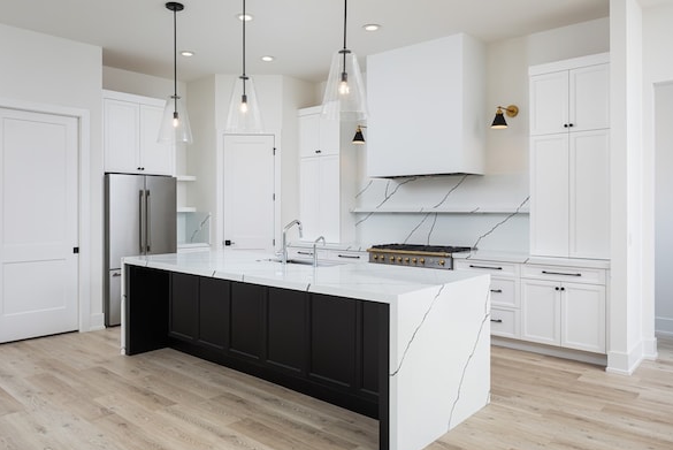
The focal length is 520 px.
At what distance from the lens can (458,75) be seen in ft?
16.3

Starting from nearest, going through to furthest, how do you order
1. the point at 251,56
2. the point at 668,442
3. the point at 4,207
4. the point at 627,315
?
1. the point at 668,442
2. the point at 627,315
3. the point at 4,207
4. the point at 251,56

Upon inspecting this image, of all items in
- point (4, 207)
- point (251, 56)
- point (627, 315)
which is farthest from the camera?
point (251, 56)

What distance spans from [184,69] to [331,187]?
225cm

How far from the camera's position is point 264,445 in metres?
2.69

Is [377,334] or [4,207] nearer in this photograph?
[377,334]

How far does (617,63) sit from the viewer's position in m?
4.05

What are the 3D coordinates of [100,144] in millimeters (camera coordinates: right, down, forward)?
(-2466, -842, 5359)

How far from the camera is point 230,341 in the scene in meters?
3.80

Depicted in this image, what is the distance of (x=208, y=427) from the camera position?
2.91 m

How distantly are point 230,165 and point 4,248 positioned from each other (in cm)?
263

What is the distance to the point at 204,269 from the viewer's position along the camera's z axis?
3.54 meters

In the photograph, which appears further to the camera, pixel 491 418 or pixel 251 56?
pixel 251 56

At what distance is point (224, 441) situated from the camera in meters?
2.74

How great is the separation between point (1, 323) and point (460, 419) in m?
4.17

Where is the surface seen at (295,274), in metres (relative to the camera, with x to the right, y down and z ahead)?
(-0.26, 0.31, 3.23)

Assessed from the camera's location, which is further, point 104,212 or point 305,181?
point 305,181

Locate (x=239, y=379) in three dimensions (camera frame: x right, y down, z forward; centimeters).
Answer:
(-71, 113, 376)

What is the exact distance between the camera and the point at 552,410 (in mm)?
3230

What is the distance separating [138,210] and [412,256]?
3.00 metres

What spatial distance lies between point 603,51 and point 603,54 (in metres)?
0.50

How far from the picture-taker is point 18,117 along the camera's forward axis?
4.79 meters

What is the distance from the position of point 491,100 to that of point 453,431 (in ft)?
11.7
